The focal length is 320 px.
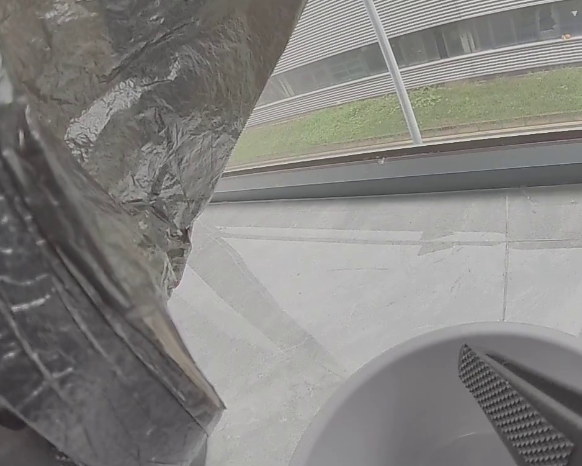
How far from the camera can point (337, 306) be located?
0.551 m

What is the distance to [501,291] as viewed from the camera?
1.367 feet

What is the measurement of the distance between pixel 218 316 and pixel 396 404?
50.5 cm

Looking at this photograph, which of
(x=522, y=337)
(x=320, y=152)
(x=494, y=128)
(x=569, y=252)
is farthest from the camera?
(x=320, y=152)

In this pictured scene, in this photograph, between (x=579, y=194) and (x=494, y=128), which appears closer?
(x=579, y=194)

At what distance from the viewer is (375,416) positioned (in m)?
0.223

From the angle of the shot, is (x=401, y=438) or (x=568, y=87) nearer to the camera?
(x=401, y=438)

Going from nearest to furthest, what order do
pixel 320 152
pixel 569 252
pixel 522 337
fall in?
1. pixel 522 337
2. pixel 569 252
3. pixel 320 152

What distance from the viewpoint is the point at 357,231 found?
25.54 inches

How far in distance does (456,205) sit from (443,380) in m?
0.423

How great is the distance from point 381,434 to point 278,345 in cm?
33.2

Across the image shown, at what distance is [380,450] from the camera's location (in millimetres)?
247

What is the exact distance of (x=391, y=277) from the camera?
0.536 meters

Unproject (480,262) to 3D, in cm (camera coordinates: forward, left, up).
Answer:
(46.4, -29.8, -5.3)

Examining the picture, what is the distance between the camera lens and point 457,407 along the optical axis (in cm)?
26.2

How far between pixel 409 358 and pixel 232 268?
1.959ft

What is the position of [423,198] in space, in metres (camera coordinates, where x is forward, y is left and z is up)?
(0.615, -0.267, 0.066)

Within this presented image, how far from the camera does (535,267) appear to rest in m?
0.406

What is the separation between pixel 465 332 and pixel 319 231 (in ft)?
1.709

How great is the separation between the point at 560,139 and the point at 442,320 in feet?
1.311

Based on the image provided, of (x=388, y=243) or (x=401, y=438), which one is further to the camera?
(x=388, y=243)

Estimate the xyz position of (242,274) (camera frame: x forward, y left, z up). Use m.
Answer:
(0.730, 0.109, -0.095)

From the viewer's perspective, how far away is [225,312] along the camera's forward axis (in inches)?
26.40
